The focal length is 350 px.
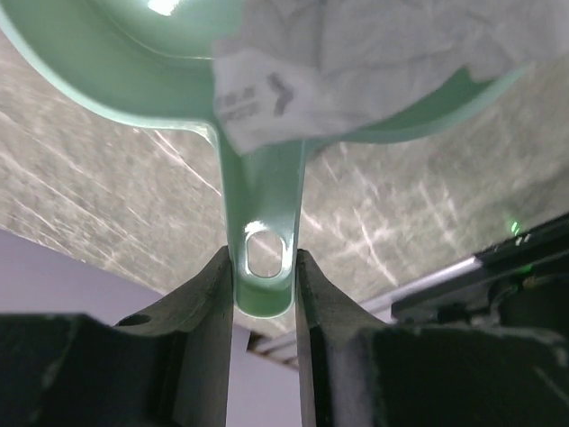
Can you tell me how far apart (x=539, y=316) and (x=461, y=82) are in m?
0.136

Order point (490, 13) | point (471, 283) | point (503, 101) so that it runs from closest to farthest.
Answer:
point (490, 13) < point (503, 101) < point (471, 283)

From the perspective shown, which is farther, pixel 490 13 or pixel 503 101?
pixel 503 101

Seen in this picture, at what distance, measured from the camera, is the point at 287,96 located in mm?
110

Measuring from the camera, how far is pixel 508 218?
178 millimetres

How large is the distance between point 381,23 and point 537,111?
7.3 cm

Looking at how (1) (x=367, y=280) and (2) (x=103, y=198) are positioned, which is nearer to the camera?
(2) (x=103, y=198)

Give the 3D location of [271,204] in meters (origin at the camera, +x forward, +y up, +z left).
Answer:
(0.129, 0.003, 0.005)

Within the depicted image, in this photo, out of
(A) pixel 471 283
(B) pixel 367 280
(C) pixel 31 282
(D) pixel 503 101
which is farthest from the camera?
(C) pixel 31 282

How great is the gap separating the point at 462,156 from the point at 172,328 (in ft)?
0.459

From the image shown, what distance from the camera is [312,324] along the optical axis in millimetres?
74

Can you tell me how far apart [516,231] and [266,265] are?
156mm

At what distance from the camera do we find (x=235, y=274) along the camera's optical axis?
0.433 ft

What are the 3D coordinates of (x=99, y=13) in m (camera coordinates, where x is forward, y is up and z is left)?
(0.124, 0.071, 0.066)

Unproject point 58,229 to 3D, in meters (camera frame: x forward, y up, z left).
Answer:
(0.268, -0.012, 0.174)

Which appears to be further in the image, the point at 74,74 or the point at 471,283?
the point at 471,283

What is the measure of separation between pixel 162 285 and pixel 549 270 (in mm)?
284

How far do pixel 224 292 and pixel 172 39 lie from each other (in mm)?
94

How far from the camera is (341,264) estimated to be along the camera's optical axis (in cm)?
23.8

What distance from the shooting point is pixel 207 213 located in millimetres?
219

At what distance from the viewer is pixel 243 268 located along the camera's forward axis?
14.1cm

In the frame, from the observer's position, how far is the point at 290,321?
327 mm

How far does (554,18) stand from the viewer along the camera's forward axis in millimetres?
109
